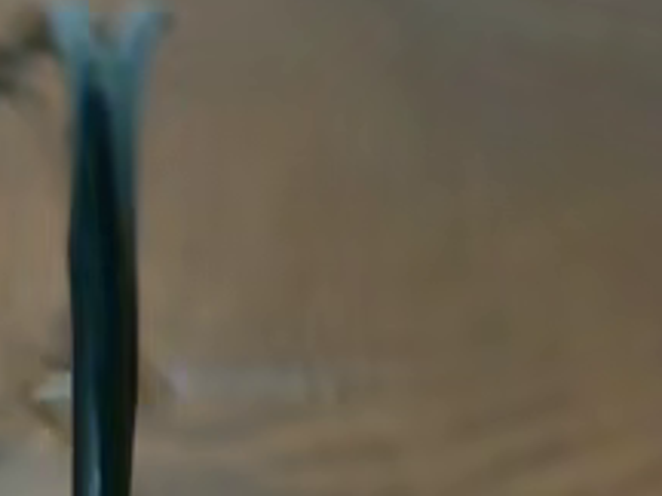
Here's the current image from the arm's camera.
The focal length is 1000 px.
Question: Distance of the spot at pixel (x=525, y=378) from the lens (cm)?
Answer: 50.3

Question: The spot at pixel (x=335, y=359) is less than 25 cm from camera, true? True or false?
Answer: False

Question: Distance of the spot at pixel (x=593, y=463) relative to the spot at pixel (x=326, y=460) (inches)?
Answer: 4.8

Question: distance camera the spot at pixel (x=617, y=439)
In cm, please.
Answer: 50.4

